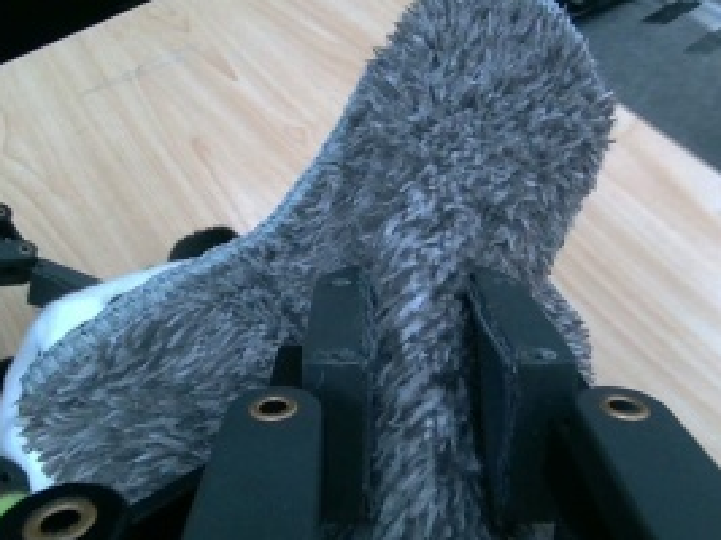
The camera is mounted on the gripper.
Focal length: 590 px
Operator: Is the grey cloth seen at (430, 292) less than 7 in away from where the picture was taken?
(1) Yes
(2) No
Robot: 1
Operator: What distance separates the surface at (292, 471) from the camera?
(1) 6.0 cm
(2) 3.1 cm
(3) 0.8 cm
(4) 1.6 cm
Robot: 1
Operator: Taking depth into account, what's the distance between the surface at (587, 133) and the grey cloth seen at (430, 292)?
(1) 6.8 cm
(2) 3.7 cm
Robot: 1
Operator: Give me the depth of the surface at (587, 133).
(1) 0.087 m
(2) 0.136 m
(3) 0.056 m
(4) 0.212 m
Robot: 2
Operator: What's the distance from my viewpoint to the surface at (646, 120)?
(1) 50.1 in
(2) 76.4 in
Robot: 1
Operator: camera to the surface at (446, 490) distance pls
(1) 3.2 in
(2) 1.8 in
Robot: 1
